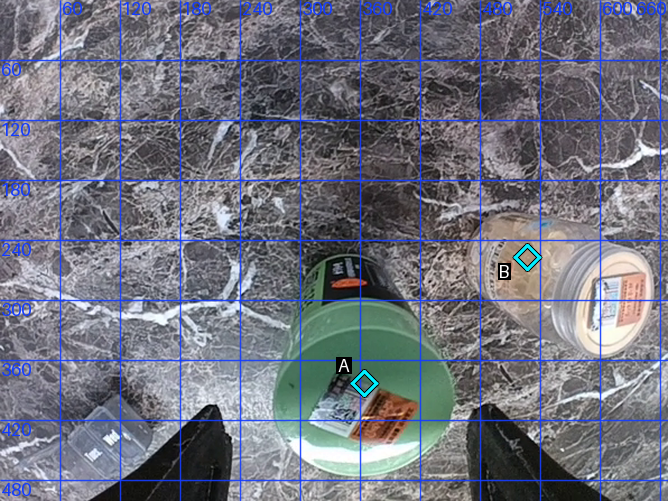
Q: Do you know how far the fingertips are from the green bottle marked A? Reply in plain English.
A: Distance from the fingertips to the green bottle marked A: 1.4 centimeters.
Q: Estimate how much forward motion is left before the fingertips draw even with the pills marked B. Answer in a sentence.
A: Looking down the gripper's axis, the fingertips are behind the pills marked B by 5.9 centimeters.
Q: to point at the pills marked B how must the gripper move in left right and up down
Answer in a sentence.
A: Along its own axes, the gripper should go toward the pills marked B by 6.9 centimeters to the right and 1.9 centimeters up.
